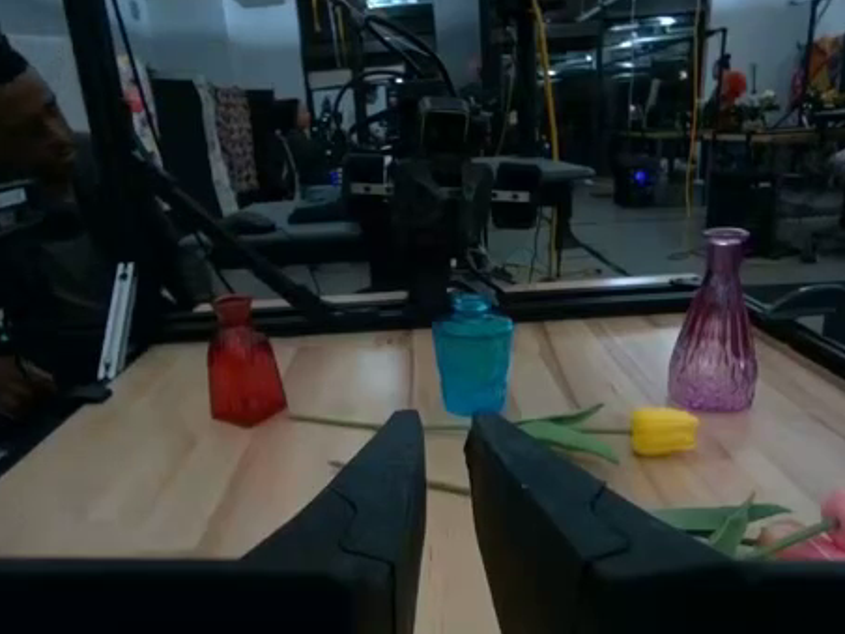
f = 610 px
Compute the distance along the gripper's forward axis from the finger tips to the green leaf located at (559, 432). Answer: 31.3 centimetres
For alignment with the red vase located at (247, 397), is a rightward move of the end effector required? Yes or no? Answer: No
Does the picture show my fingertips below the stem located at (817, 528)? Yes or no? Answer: No
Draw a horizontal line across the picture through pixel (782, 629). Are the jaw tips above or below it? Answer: Above
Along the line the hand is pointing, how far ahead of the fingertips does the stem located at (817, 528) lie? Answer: 15.7 centimetres
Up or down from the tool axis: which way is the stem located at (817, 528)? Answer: Down
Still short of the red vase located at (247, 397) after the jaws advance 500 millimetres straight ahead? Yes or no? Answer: No
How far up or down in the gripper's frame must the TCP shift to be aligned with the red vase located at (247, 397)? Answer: Down: 18.5 centimetres
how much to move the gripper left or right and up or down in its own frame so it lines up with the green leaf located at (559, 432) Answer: Right: 11.7 centimetres; down: 18.1 centimetres
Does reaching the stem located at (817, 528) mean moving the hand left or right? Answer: Right
